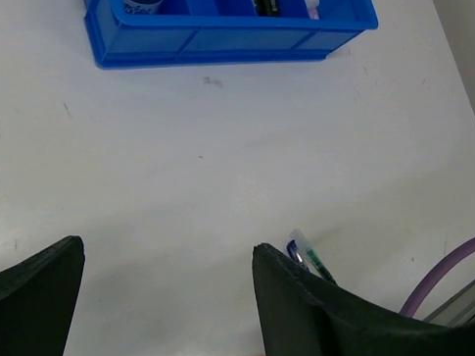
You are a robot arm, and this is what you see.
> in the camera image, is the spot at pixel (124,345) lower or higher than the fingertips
lower
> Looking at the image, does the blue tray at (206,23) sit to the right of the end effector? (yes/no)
yes
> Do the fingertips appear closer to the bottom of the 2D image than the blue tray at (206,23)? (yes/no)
yes
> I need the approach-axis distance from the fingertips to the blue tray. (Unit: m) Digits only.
0.266
